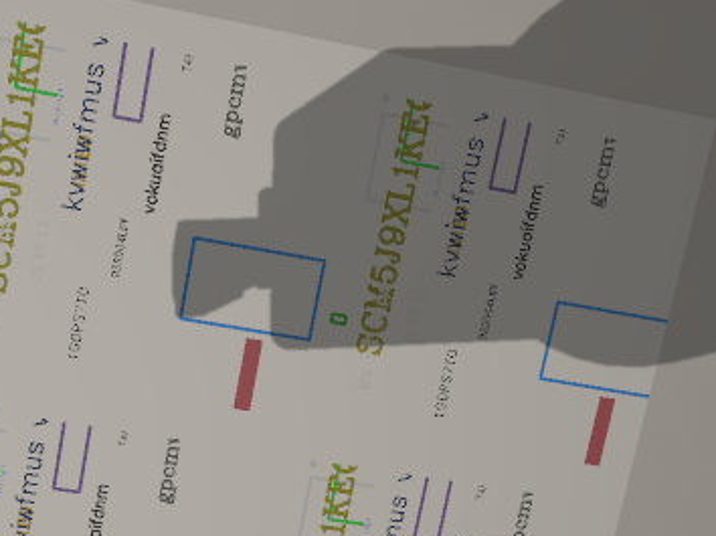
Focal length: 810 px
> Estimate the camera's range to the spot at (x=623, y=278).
about 242 millimeters
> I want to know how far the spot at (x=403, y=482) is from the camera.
about 239 millimeters
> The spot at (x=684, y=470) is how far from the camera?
about 254 millimeters
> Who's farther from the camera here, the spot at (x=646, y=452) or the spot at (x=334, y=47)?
the spot at (x=646, y=452)
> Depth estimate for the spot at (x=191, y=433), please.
about 226 millimeters
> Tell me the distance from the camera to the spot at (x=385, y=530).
about 241 millimeters
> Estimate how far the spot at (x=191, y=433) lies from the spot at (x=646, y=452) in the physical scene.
about 134 millimeters
